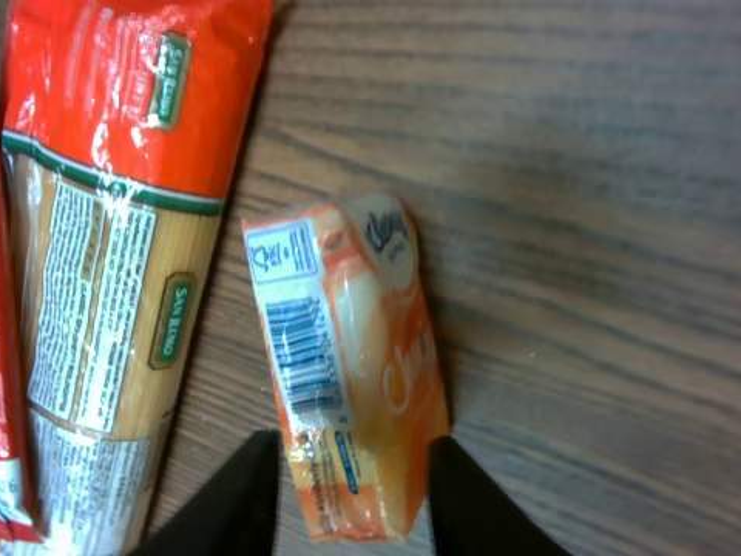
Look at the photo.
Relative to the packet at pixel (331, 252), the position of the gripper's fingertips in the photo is lower.
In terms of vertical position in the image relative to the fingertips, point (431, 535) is further down.
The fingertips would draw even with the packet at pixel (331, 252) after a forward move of 0.021 metres.
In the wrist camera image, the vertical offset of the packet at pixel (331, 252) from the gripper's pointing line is 0.034 metres up.
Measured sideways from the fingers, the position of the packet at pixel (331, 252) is 0.005 metres to the left.
